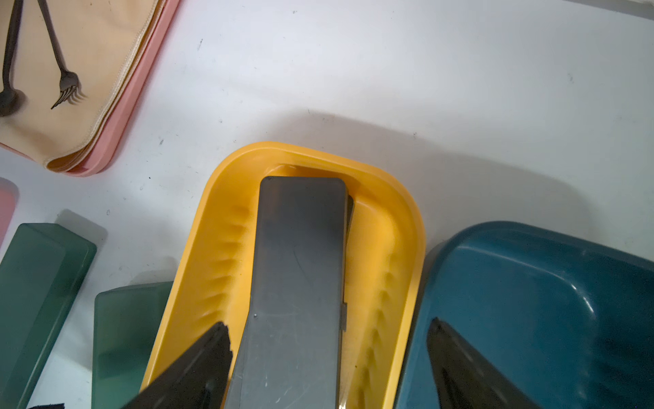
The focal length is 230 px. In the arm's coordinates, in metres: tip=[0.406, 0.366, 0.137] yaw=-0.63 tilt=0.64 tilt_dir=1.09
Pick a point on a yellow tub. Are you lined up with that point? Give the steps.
Yellow tub: pixel (385, 252)
Spot straight below the gripper: (338, 300)
Gap right in the image ~ 0.040 m
Gap up in the image ~ 0.029 m
Image right, in the arm's axes = (cos(yaw), sin(yaw)) = (cos(-0.63), sin(-0.63)) = (0.808, -0.589)
Image up, in the arm's axes = (-sin(yaw), cos(yaw)) = (0.589, 0.808)
Move = gap right * image right + gap up * image up = 0.040 * (0.808, -0.589) + 0.029 * (0.589, 0.808) = (0.049, 0.000) m
New position = tip + move = (0.406, 0.366) + (0.049, 0.000) = (0.455, 0.366) m
Length of the move = sqrt(0.049**2 + 0.000**2) = 0.049 m
Lined up (within 0.02 m)? 0.049 >= 0.02, so no
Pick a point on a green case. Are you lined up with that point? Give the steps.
Green case: pixel (130, 307)
Spot straight below the gripper: (338, 300)
Gap right in the image ~ -0.185 m
Gap up in the image ~ -0.019 m
Image right, in the arm's axes = (cos(yaw), sin(yaw)) = (cos(-0.63), sin(-0.63)) = (0.808, -0.589)
Image up, in the arm's axes = (-sin(yaw), cos(yaw)) = (0.589, 0.808)
Move = gap right * image right + gap up * image up = -0.185 * (0.808, -0.589) + (-0.019) * (0.589, 0.808) = (-0.161, 0.094) m
New position = tip + move = (0.406, 0.366) + (-0.161, 0.094) = (0.245, 0.460) m
Length of the move = sqrt((-0.161)**2 + 0.094**2) = 0.186 m
Lined up (within 0.02 m)? 0.186 >= 0.02, so no
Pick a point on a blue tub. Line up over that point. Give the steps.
Blue tub: pixel (546, 299)
Spot straight below the gripper: (338, 300)
Gap right in the image ~ 0.170 m
Gap up in the image ~ -0.005 m
Image right, in the arm's axes = (cos(yaw), sin(yaw)) = (cos(-0.63), sin(-0.63)) = (0.808, -0.589)
Image up, in the arm's axes = (-sin(yaw), cos(yaw)) = (0.589, 0.808)
Move = gap right * image right + gap up * image up = 0.170 * (0.808, -0.589) + (-0.005) * (0.589, 0.808) = (0.134, -0.104) m
New position = tip + move = (0.406, 0.366) + (0.134, -0.104) = (0.540, 0.262) m
Length of the move = sqrt(0.134**2 + (-0.104)**2) = 0.170 m
Lined up before moving (within 0.02 m)? 0.170 >= 0.02, so no
